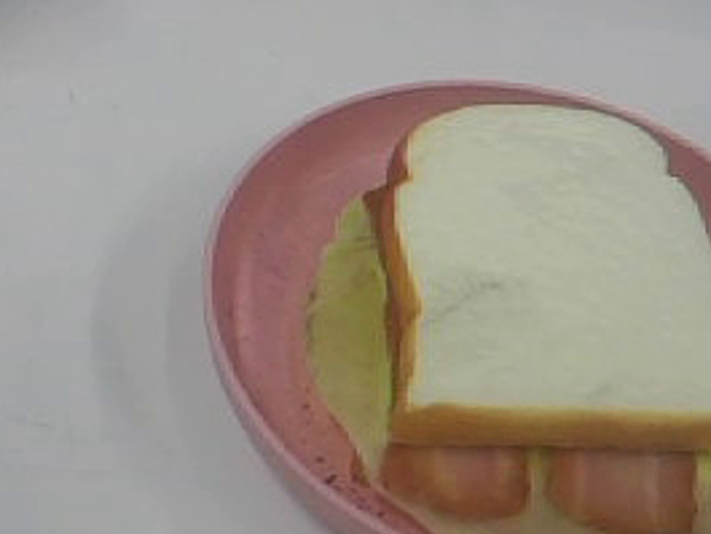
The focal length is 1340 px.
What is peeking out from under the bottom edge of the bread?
Two pinkish-brown pieces that look like slices of meat are sticking out from under the bread.
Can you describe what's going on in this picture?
A sandwich-like stack sits on a pink dish, with a slice of white bread on top and pinkish-brown pieces and something yellow-green showing beneath it. The dish rests on a plain, whitish surface and runs off the right and bottom edges of the view.
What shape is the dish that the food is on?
The dish is round with a raised rim.
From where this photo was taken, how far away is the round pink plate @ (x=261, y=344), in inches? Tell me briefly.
Close to 17.3 in.
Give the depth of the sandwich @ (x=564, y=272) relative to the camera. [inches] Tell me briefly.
Somewhere near 16.4 in.
